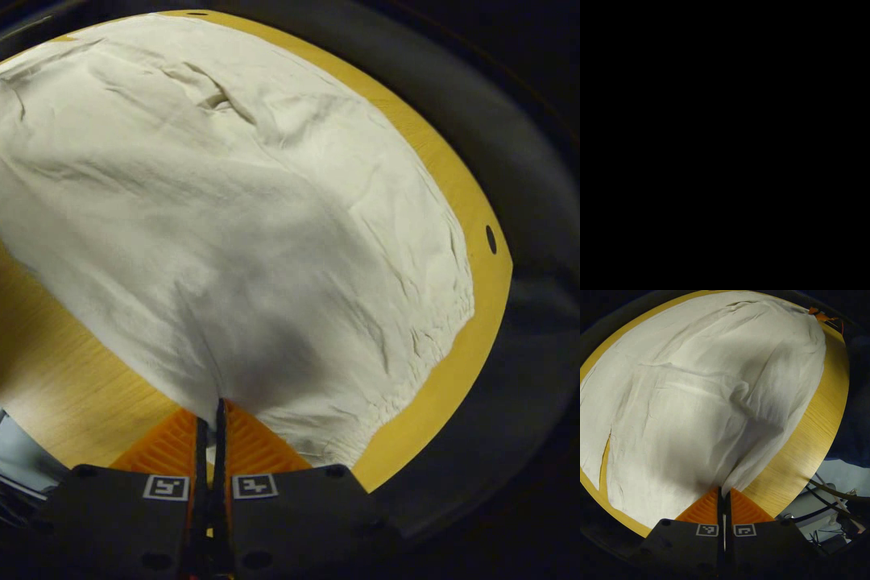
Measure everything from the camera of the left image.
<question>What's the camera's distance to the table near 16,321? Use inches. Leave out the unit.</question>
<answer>3.3</answer>
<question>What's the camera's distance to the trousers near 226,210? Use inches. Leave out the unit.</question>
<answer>5.5</answer>
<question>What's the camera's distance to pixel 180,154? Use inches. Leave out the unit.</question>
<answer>5.1</answer>
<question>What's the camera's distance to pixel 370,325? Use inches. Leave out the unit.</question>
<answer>7.0</answer>
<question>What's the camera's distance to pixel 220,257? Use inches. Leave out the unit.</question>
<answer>5.4</answer>
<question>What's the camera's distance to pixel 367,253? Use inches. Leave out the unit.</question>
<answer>7.3</answer>
